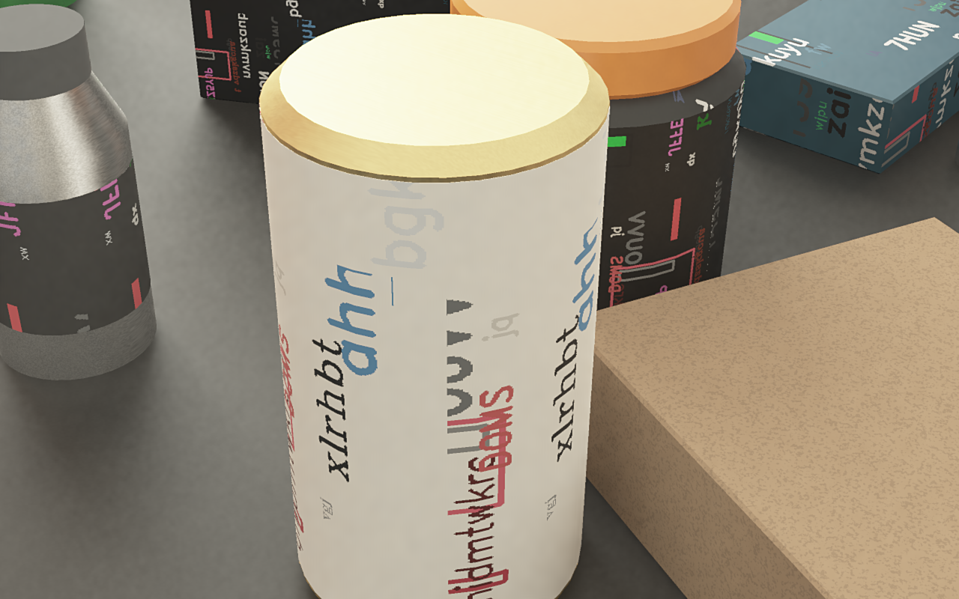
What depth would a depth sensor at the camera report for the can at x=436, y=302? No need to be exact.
26 centimeters
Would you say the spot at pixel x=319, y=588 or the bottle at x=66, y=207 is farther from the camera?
the bottle at x=66, y=207
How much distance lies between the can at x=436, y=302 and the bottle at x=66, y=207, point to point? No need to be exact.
14 centimeters
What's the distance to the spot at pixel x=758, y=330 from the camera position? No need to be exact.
34 centimeters
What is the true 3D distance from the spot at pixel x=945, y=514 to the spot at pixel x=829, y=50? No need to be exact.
26 centimeters
